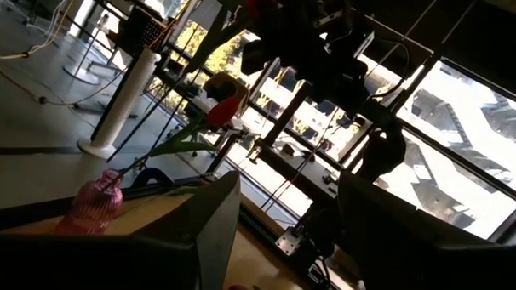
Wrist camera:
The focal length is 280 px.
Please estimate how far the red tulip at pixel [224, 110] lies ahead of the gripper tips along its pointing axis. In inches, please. 9.4 in or so.
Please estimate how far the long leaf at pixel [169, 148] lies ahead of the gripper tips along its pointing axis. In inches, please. 9.6 in or so.
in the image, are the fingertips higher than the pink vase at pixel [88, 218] Yes.
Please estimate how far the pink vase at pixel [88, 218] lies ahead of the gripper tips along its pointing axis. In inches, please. 9.3 in or so.
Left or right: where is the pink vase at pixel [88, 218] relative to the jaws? The pink vase at pixel [88, 218]? left.
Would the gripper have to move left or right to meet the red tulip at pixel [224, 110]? My answer: left.
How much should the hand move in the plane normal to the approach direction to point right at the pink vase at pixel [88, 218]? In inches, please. Go 10.2 in to the left and 7.4 in down.
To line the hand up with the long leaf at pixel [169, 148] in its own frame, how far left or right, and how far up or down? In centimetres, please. The alignment correction needed for the long leaf at pixel [169, 148] in gripper coordinates is 13.1 cm to the left and 8.0 cm down.
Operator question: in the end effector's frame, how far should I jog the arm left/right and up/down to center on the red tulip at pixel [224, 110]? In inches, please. The alignment correction needed for the red tulip at pixel [224, 110] in the gripper frame is 2.2 in to the left and 1.1 in down.
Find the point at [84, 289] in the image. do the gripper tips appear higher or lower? The gripper tips are higher in the image.
